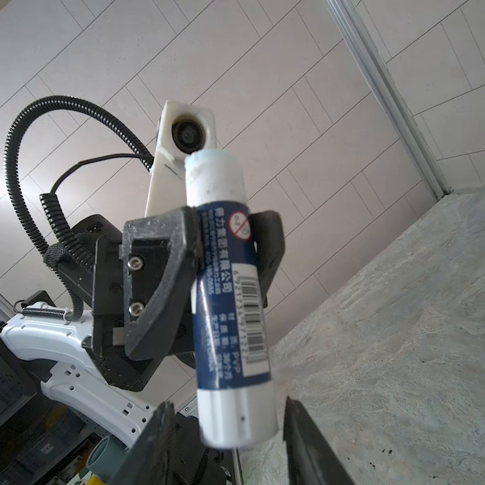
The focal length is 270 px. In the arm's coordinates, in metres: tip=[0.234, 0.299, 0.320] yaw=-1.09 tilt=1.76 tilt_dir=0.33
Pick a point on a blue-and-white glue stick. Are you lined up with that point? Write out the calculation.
Blue-and-white glue stick: at (236, 399)
Spot straight below the gripper: (226, 417)
Offset right in the image ~ 0.011 m
Offset up in the image ~ -0.010 m, after correcting for the viewing angle (in raw pixels, the point is above the landing spot)
Image right, in the arm's axes = (cos(yaw), sin(yaw)) = (cos(-1.09), sin(-1.09)) = (0.462, -0.887)
Image up, in the arm's axes = (-sin(yaw), cos(yaw)) = (0.887, 0.462)
Move = offset right * image right + offset up * image up = 0.011 * (0.462, -0.887) + (-0.010) * (0.887, 0.462) = (-0.004, -0.014) m
New position = tip + move = (0.234, 0.299) + (-0.004, -0.014) = (0.230, 0.285) m
Length of the move = sqrt((-0.004)**2 + (-0.014)**2) = 0.015 m
Lined up (within 0.02 m)? 0.015 < 0.02, so yes
